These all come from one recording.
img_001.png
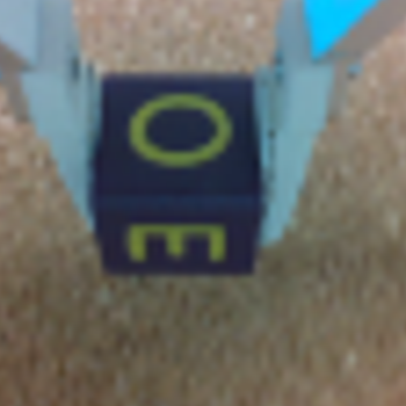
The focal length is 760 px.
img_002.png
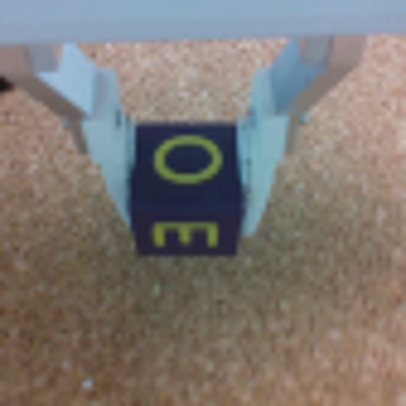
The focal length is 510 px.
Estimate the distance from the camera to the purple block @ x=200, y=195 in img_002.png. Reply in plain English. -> I'd estimate 0.165 m.
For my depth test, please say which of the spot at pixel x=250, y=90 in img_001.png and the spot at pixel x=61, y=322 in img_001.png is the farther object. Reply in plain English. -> The spot at pixel x=61, y=322 in img_001.png is deeper.
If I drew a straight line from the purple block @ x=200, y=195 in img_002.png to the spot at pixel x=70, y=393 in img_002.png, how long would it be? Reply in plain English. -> The distance is about 0.089 m.
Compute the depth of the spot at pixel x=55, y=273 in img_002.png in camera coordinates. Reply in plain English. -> Close to 0.208 m.
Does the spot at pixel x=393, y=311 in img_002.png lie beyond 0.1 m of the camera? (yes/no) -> yes
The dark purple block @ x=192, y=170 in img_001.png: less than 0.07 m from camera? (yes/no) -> no
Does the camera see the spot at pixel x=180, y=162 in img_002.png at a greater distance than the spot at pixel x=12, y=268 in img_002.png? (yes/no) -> no
